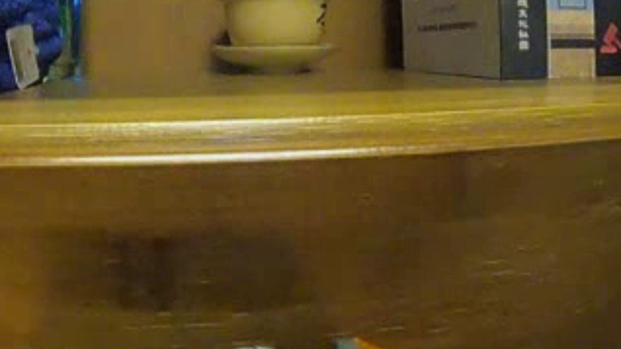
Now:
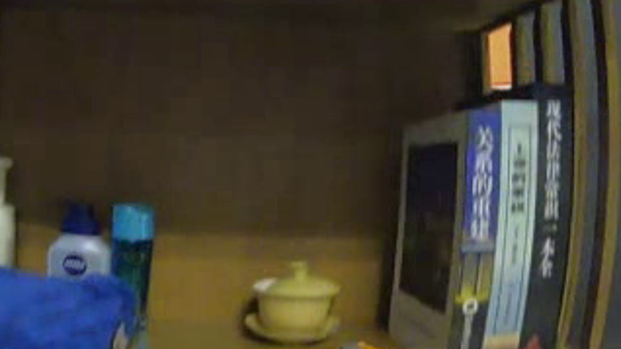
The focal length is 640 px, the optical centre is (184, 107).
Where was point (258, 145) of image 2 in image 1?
out of view
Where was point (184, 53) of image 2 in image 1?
out of view
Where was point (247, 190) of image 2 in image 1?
out of view
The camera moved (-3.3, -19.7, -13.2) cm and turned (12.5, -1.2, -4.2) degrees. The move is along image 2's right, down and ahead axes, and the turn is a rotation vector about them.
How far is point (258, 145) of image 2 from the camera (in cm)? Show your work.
Same point in image 1: out of view, so can't triangulate
Depth ≈ 75.2 cm
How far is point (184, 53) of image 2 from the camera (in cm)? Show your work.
Same point in image 1: out of view, so can't triangulate
Depth ≈ 76.6 cm
